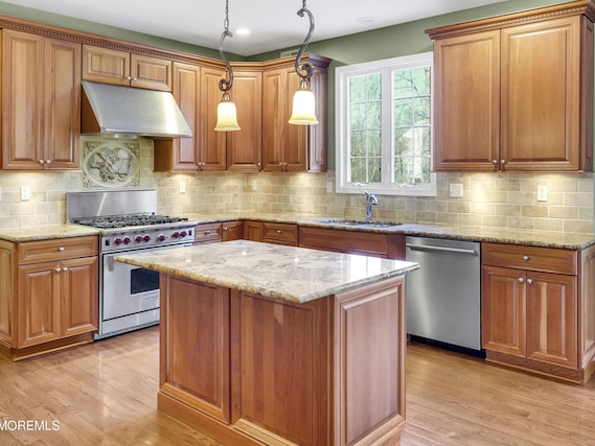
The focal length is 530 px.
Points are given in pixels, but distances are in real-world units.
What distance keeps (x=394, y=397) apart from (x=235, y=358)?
0.82 m

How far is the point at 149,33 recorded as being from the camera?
5.21m

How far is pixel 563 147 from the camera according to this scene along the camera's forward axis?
12.0 ft

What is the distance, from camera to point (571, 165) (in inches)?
143

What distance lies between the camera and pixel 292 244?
5.05 metres

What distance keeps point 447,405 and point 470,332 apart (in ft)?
2.98

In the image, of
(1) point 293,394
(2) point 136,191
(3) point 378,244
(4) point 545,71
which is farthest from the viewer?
(2) point 136,191

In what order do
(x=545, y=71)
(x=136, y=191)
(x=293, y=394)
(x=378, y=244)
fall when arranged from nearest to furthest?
(x=293, y=394), (x=545, y=71), (x=378, y=244), (x=136, y=191)

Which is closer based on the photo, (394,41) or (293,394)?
(293,394)

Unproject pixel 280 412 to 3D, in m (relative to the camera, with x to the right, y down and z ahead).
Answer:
(-0.08, 0.86, 2.42)

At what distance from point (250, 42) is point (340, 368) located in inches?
164

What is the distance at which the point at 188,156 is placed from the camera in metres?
5.29

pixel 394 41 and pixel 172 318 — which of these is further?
pixel 394 41

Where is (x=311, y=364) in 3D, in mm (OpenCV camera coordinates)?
(59, 609, 2304)

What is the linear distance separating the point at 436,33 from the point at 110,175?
312 cm

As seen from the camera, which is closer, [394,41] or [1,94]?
[1,94]

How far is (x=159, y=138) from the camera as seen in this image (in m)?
5.18

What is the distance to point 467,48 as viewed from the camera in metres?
4.06

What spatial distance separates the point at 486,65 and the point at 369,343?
252 centimetres

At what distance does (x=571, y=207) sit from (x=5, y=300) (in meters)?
4.26

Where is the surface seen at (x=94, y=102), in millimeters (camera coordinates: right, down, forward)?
(-1665, -987, 4359)

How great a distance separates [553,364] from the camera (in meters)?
3.55

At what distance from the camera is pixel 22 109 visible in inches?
160
